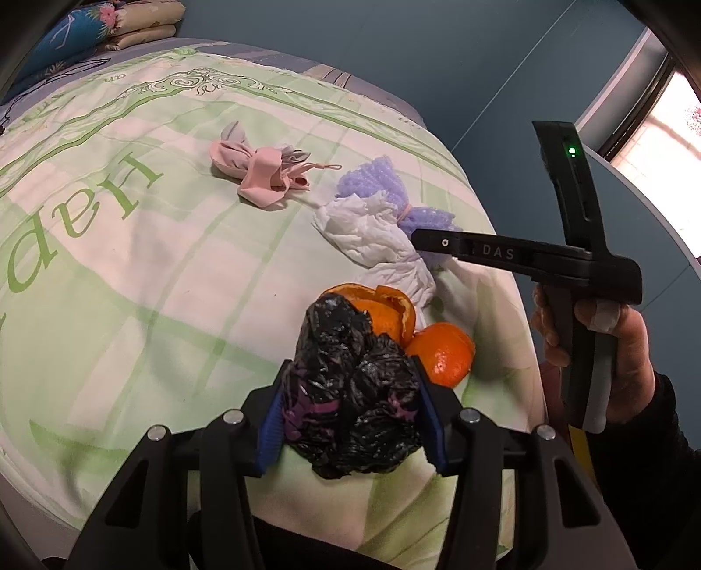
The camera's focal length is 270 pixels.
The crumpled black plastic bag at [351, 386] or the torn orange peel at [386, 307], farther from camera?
the torn orange peel
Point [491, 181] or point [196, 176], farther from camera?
point [491, 181]
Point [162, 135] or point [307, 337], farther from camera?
point [162, 135]
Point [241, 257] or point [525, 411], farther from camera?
point [525, 411]
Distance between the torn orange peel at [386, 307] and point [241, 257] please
9.2 cm
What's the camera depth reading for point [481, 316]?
22.3 cm
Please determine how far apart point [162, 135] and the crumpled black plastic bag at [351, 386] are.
31.3 cm
